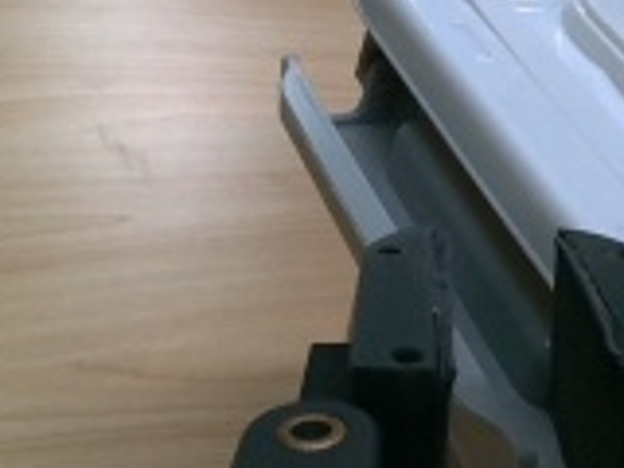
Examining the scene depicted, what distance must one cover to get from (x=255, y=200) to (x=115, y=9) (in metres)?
0.131

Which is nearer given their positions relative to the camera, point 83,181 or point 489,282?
point 489,282

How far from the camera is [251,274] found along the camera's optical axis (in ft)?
0.908

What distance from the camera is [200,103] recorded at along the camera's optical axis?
1.120 ft

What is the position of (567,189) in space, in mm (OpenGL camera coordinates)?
(34, 6, -110)

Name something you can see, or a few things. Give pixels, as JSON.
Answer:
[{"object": "grey side latch", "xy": [329, 154]}]

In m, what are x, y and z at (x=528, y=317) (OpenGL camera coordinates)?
(0.031, -0.012, -0.118)

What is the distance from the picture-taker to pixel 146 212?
0.289 meters

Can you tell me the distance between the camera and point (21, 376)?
233 mm

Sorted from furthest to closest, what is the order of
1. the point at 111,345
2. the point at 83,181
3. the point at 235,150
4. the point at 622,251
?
the point at 235,150 > the point at 83,181 > the point at 111,345 > the point at 622,251

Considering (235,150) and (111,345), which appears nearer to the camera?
(111,345)

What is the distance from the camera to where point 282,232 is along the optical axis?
11.64 inches

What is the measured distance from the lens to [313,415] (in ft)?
0.235

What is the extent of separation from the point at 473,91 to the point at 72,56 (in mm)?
254

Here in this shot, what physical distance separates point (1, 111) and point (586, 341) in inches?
10.71

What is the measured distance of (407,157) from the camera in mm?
154

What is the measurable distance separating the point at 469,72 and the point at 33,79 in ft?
0.780

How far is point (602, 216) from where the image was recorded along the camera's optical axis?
4.31 inches
